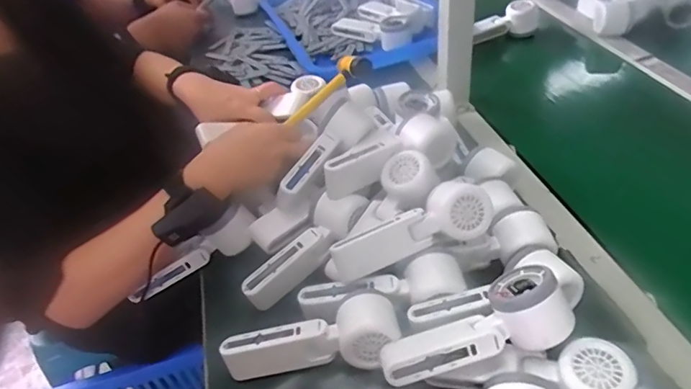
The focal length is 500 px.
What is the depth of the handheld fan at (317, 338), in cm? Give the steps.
Opposite edges: (232, 378), (397, 318)
Actual size ≈ 16.8 cm
Size in the image = √((397 - 232)² + (378 - 318)²) = 176 px
Distance from the camera = focal length × actual size / size in the image = 500 × 16.8 / 176 = 47.7 cm
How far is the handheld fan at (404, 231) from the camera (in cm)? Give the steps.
Opposite edges: (330, 255), (491, 200)
Actual size ≈ 17.6 cm
Size in the image = √((491 - 330)² + (255 - 200)²) = 170 px
Distance from the camera = focal length × actual size / size in the image = 500 × 17.6 / 170 = 51.8 cm
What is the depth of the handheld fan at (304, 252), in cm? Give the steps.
Opposite edges: (354, 194), (254, 305)
Actual size ≈ 16.6 cm
Size in the image = √((354 - 254)² + (305 - 194)²) = 149 px
Distance from the camera = focal length × actual size / size in the image = 500 × 16.6 / 149 = 55.7 cm
